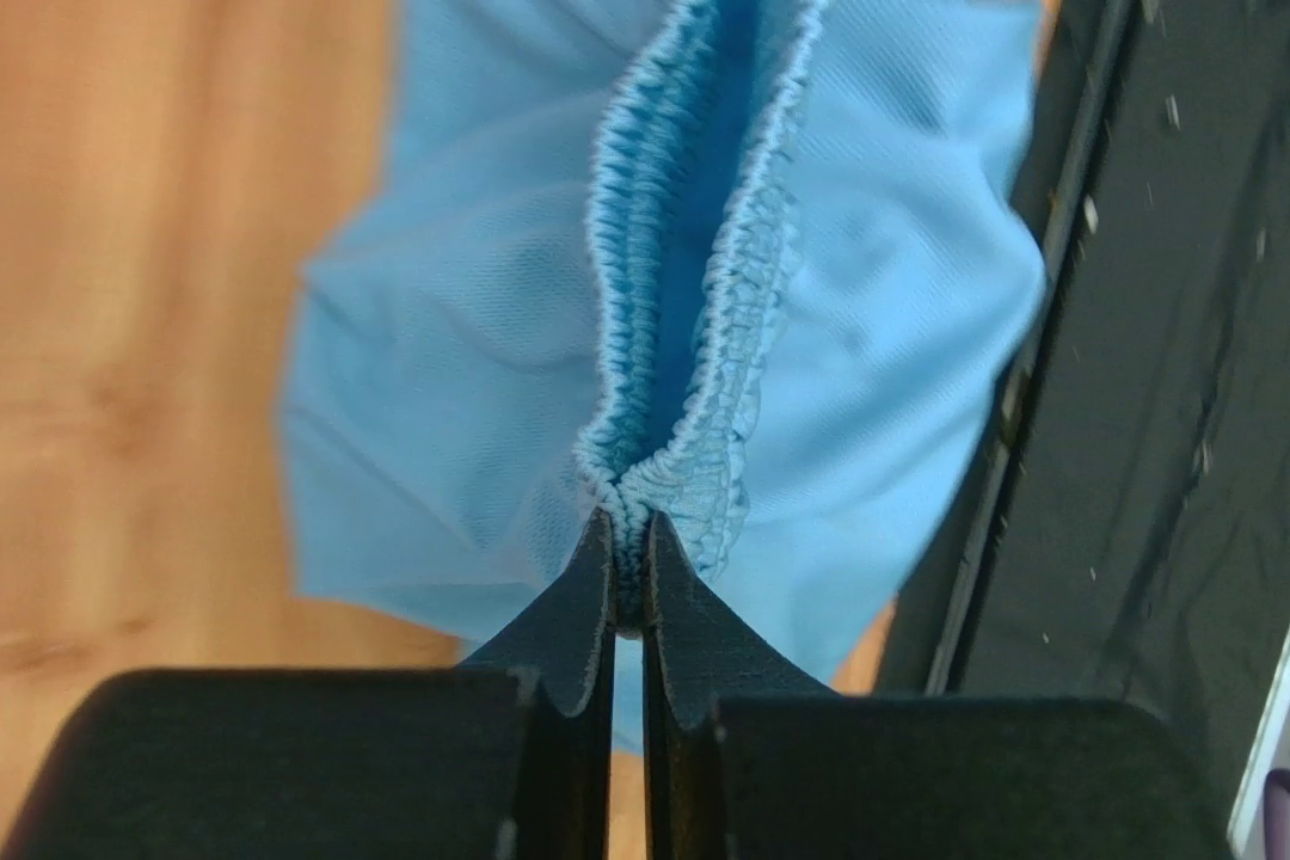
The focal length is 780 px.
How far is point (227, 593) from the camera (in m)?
0.264
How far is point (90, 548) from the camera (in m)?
0.259
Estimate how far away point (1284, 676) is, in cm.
28.9
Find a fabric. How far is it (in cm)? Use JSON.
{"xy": [557, 380], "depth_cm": 24.1}
